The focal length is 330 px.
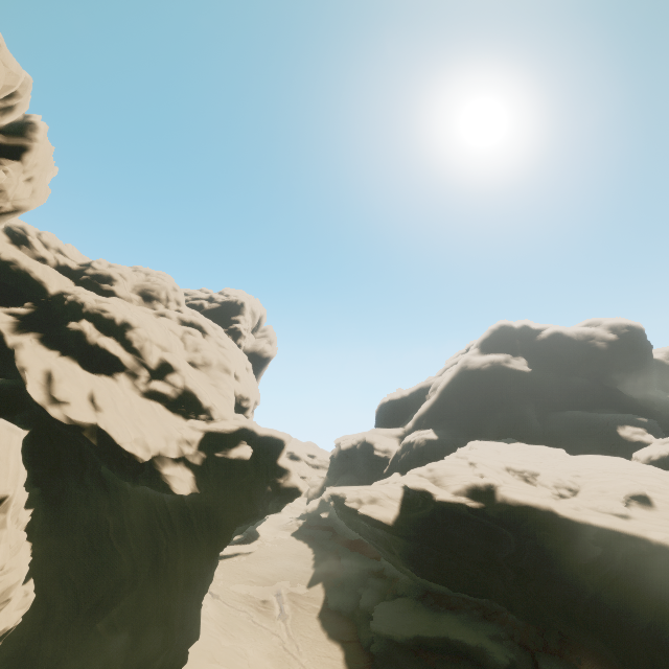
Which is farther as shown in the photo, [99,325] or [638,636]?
[99,325]

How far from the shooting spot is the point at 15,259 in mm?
33125

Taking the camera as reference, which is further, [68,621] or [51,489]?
[51,489]

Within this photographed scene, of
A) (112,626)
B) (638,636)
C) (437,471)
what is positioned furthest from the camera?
(437,471)

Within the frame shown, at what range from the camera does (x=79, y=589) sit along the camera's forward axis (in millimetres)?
18109

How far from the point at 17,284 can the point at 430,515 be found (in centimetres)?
4678

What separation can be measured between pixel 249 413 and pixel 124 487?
16.7 meters

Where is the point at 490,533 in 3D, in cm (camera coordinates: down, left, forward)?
(1830, -1436, 3073)

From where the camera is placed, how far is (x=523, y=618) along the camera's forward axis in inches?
1115

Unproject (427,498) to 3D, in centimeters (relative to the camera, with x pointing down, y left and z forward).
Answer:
(1623, -918, 3319)

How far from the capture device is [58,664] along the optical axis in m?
17.0

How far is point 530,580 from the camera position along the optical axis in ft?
90.9

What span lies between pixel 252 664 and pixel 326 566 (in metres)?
18.7

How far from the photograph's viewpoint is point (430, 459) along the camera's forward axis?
5844 cm

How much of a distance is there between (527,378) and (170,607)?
6596cm

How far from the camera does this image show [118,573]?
1958 cm

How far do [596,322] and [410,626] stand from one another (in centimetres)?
7576

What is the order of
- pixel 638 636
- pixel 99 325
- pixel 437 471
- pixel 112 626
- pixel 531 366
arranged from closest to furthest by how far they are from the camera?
pixel 112 626
pixel 638 636
pixel 99 325
pixel 437 471
pixel 531 366

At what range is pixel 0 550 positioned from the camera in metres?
15.3

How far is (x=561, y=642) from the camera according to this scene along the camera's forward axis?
90.1 ft

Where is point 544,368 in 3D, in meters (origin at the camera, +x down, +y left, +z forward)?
(7.04, -43.43, 69.31)

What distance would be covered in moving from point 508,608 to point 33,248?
202ft
